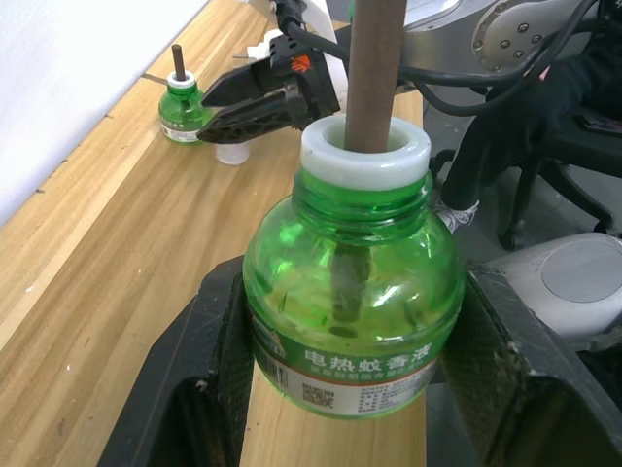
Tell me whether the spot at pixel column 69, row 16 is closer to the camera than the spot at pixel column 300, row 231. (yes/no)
No.
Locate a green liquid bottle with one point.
column 352, row 292
